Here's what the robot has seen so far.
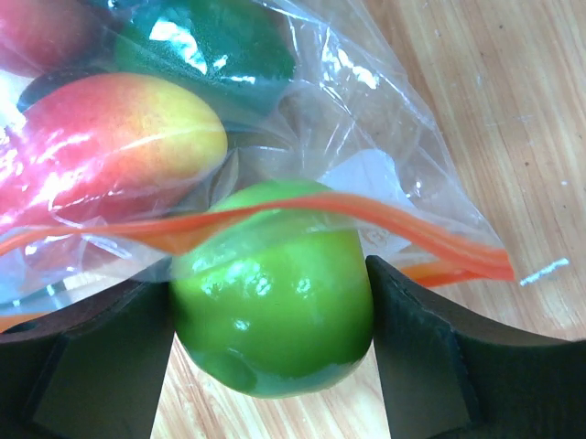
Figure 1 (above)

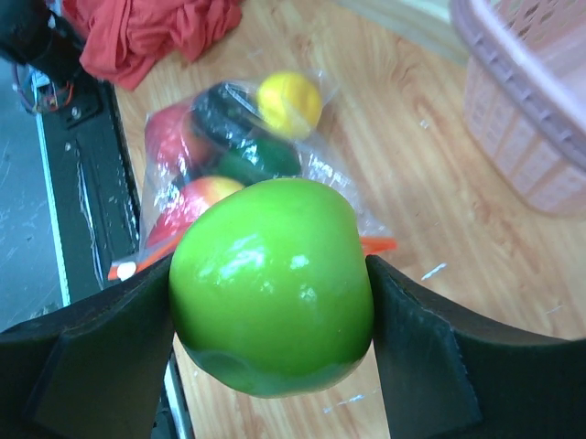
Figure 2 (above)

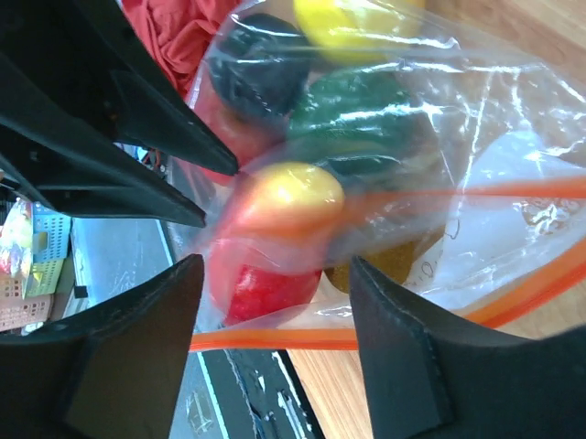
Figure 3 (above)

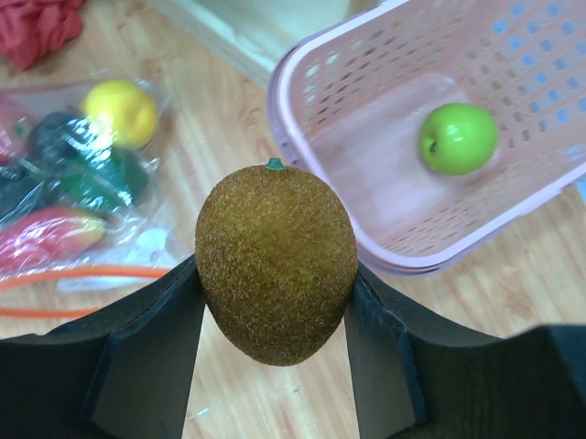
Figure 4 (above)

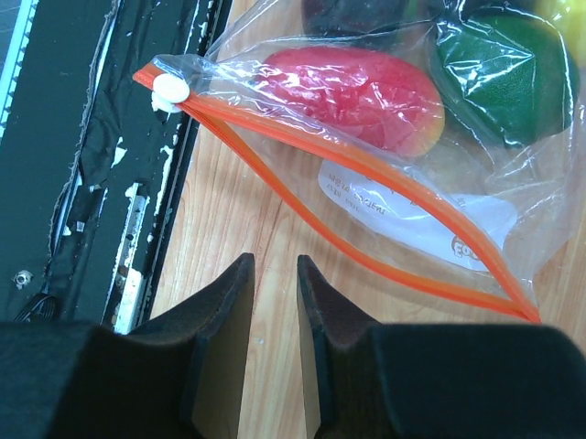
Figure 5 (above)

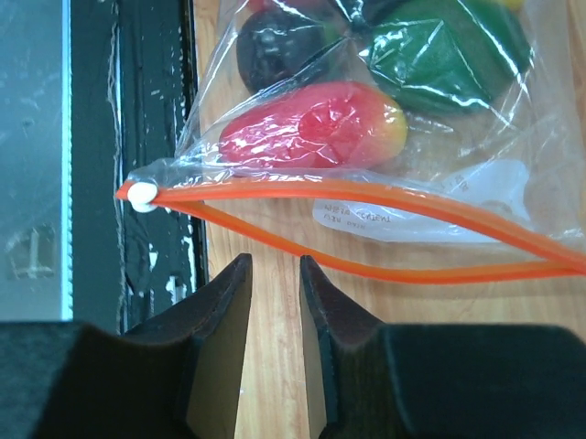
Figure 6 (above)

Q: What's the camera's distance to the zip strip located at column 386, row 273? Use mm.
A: 234
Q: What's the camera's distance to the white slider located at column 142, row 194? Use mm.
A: 193
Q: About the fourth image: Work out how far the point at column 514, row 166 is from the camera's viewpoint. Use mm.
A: 400
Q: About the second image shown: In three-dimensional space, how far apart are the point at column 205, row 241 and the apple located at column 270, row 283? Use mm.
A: 25
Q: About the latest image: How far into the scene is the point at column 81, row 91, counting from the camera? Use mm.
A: 331
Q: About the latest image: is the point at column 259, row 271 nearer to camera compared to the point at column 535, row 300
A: no
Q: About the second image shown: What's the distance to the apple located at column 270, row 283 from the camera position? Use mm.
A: 100
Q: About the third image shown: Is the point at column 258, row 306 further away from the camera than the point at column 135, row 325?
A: yes
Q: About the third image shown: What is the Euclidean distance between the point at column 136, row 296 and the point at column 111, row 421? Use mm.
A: 31
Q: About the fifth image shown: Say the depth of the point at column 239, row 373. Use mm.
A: 115
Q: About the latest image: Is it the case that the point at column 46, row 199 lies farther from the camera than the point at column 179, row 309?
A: yes
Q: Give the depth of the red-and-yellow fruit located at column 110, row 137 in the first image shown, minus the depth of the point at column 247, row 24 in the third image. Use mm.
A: -83
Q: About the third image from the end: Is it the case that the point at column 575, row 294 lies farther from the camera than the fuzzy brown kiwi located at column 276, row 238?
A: yes
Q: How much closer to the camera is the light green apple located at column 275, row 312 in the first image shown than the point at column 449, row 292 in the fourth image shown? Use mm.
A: 321
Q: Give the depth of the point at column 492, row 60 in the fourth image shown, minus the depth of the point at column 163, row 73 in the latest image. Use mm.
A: 79
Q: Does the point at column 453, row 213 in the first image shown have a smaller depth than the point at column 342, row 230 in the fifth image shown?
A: yes
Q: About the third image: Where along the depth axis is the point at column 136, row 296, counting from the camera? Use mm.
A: 97
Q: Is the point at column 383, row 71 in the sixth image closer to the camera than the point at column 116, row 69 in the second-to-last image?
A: yes
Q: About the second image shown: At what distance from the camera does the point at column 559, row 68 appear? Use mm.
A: 349
